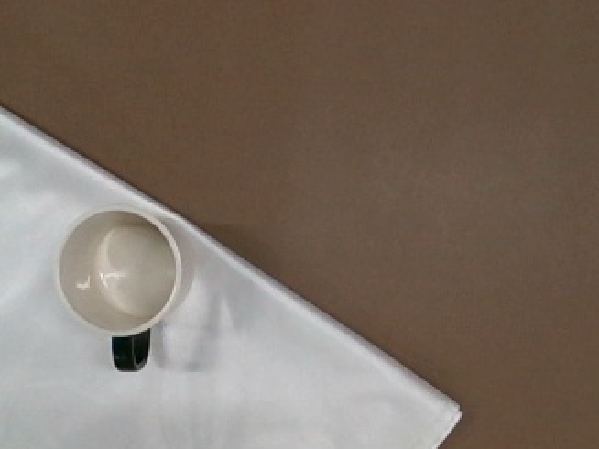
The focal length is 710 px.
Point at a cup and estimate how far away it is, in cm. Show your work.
Location: (119, 264)
Edge pixels: (61, 255), (169, 310)
Size in pixels = √((169 − 61)² + (310 − 255)²) = 121 px
Real size ≈ 9.8 cm
Distance from the camera = focal length × real size ÷ size in pixels = 710 × 9.8 ÷ 121 = 57.5 cm
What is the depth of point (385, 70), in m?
0.59
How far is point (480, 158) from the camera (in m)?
0.59
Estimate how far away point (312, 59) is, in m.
0.59
